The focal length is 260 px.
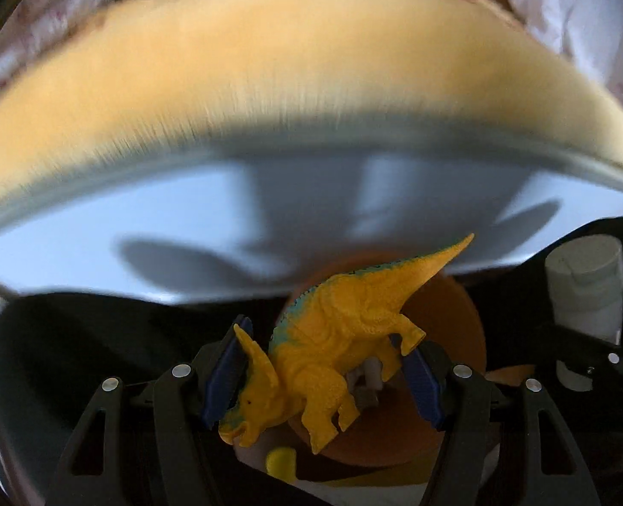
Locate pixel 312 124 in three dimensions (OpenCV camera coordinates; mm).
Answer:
(0, -61, 116)

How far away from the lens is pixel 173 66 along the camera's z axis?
7.4 cm

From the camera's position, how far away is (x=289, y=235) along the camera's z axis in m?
0.258

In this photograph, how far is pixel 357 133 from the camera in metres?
0.125

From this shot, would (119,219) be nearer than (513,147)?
No

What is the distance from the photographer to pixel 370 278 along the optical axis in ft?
0.299

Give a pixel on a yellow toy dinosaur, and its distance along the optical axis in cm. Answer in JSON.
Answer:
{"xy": [338, 332], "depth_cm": 8.2}

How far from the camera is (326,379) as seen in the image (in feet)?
0.262

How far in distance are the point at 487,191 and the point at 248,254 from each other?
25.9cm

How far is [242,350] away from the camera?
89mm

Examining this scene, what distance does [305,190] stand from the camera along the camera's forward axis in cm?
19.9

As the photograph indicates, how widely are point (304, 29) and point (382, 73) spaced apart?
0.039 metres

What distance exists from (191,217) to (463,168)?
23.2 cm

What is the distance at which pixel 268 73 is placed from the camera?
87 mm

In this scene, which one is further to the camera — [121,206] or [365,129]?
[121,206]

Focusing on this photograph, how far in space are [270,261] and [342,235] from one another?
0.092m

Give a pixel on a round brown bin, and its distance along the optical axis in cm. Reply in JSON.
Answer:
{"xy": [445, 319], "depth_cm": 29.1}

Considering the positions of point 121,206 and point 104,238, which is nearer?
point 121,206

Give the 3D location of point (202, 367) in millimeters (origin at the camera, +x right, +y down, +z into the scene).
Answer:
(-36, 37, 75)
